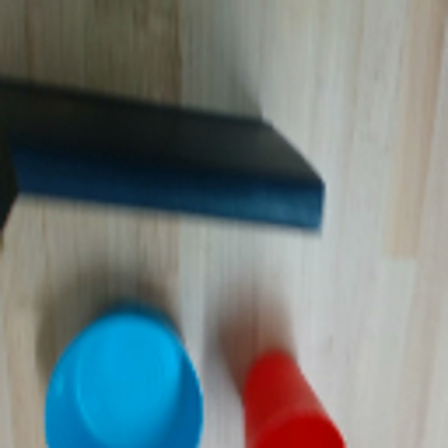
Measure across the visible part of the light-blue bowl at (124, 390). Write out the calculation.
True size ≈ 11.1 cm
Edges: (50, 379), (197, 379)
Apparent size = 197 - 50 = 147 px
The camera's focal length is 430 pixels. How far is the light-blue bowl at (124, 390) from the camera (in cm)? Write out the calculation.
Distance = focal length * true size / apparent size = 430 * 11.1 / 147 = 32.5 cm
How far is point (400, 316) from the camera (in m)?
0.371
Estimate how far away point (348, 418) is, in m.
0.387
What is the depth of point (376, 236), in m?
0.354
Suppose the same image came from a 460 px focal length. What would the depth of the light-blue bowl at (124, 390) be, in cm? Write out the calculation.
Distance = focal length * true size / apparent size = 460 * 11.1 / 147 = 34.7 cm
